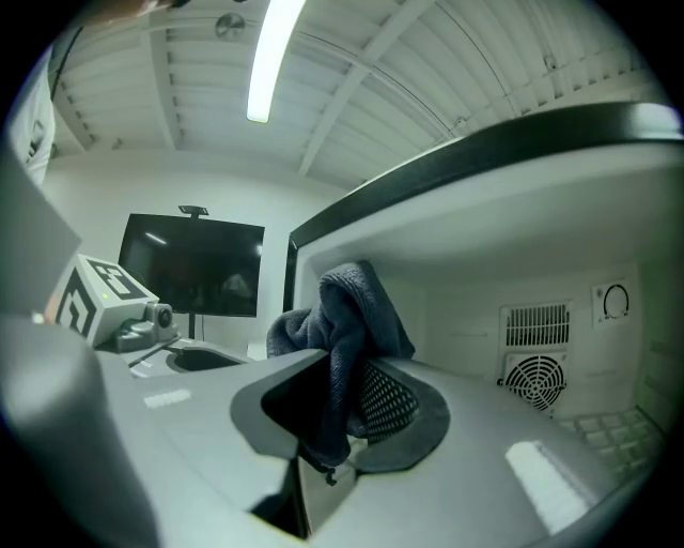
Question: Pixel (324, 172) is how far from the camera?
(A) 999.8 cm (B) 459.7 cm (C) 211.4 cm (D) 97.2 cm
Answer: C

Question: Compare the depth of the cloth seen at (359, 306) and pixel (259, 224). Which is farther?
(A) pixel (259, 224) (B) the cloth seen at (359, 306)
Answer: A

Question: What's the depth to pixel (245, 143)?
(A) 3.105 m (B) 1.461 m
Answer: B

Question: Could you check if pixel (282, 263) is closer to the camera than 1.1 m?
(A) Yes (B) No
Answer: B

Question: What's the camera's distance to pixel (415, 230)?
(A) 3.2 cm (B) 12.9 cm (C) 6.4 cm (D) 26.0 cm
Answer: C

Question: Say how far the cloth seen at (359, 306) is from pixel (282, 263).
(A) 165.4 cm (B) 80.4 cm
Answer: A

